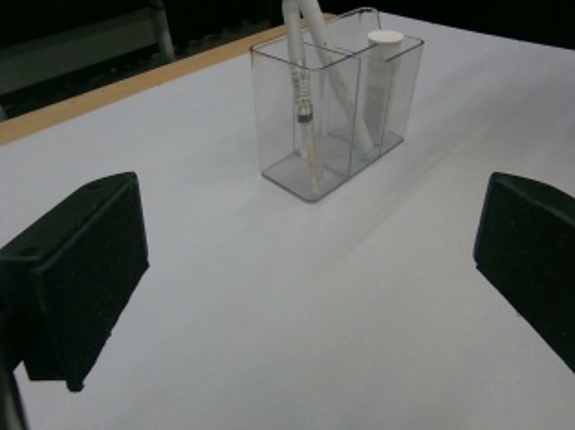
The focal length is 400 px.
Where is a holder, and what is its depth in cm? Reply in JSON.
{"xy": [326, 132], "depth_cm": 26.2}
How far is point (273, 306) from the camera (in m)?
0.229
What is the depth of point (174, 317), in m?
0.226
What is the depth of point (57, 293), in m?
0.068
